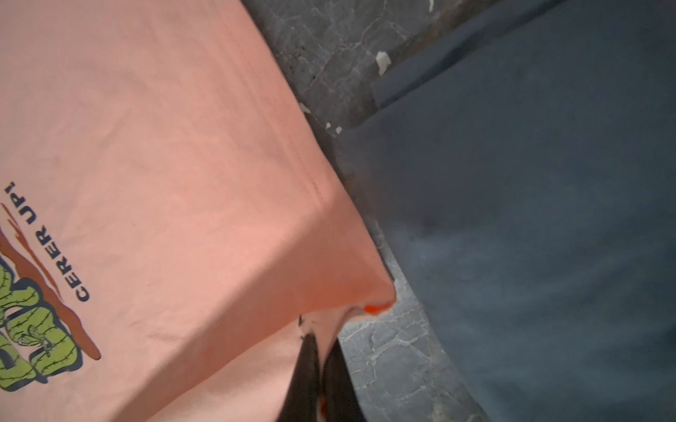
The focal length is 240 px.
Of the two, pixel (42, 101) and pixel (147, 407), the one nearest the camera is pixel (42, 101).
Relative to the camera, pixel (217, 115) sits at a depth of 5.7 in.
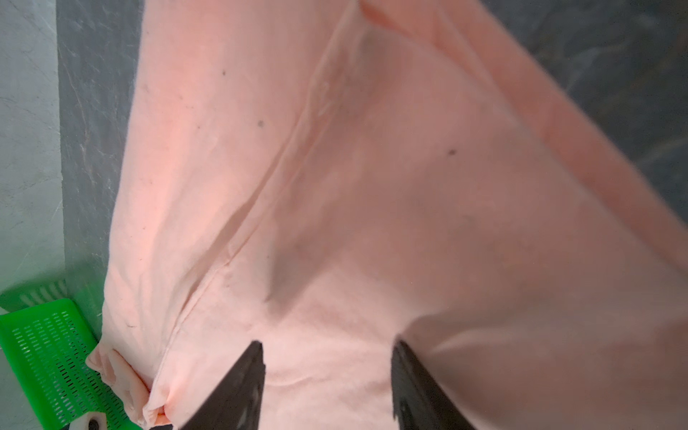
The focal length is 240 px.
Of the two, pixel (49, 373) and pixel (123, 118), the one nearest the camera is pixel (123, 118).
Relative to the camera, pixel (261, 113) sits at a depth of 3.7 in.
